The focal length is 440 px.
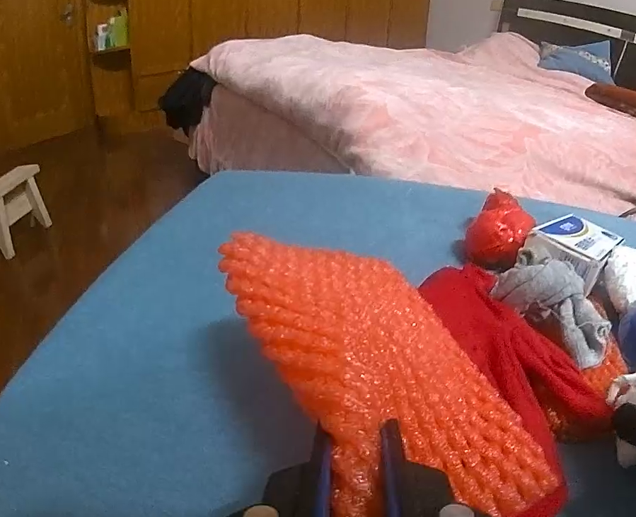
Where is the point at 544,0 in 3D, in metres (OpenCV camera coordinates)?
(1.369, -1.726, 2.150)

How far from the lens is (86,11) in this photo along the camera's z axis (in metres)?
2.324

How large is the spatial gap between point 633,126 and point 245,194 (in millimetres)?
1165

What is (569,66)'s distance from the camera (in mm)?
1812

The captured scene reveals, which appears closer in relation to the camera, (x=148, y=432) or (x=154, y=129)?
(x=148, y=432)

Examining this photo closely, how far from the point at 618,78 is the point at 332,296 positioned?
245.1cm

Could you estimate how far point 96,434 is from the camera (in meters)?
0.181

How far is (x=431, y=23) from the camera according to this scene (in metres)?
3.168

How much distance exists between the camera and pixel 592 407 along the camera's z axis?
0.167 meters

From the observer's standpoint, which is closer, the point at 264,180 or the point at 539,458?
the point at 539,458

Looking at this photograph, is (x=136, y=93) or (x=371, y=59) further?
(x=136, y=93)

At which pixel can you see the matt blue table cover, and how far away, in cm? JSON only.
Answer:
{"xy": [109, 420], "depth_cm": 18.9}

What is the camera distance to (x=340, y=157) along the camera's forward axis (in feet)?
2.112

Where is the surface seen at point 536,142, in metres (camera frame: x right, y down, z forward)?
(0.353, -0.203, 0.637)

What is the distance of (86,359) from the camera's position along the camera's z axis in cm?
22.6

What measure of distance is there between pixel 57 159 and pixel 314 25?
1968 mm

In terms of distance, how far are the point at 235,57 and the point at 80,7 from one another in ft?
7.128

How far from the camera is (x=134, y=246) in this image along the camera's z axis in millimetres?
339
